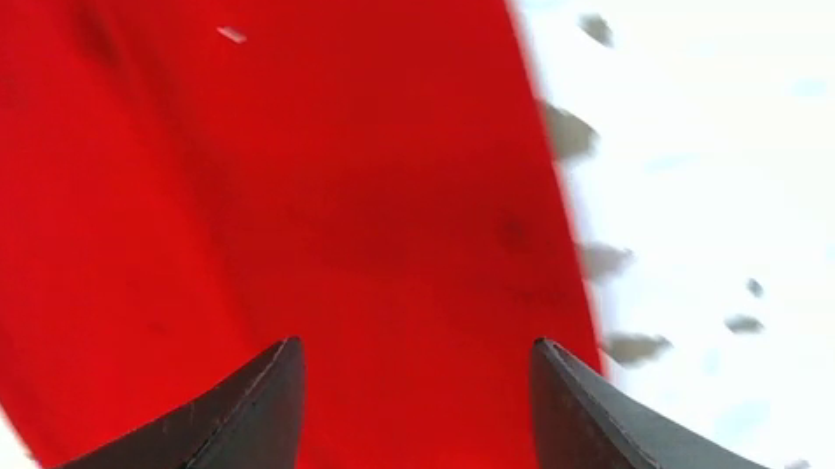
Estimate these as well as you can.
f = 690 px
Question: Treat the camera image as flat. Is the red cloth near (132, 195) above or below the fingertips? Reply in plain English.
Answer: The red cloth near (132, 195) appears above the fingertips in the camera image.

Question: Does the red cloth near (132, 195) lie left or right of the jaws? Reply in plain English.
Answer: The answer is left.

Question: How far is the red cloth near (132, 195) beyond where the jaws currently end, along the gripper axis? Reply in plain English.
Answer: 2.7 inches along the approach axis.

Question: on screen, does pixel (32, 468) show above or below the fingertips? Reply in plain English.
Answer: Pixel (32, 468) appears below the fingertips in the camera image.

